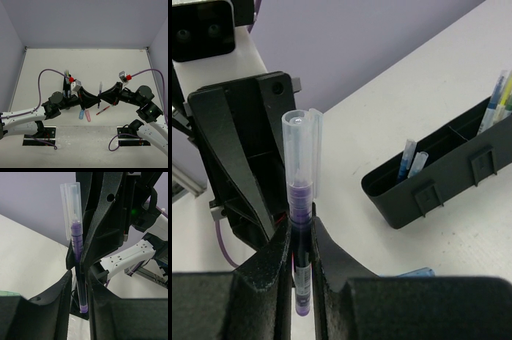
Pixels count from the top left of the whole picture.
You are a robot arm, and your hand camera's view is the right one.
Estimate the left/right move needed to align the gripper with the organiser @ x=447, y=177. To be in line with the organiser @ x=447, y=177, the fingertips should slide 8.1 in right.
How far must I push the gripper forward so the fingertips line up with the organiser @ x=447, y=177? Along the tool axis, the organiser @ x=447, y=177 sits beyond the tool tip by 7.4 in.
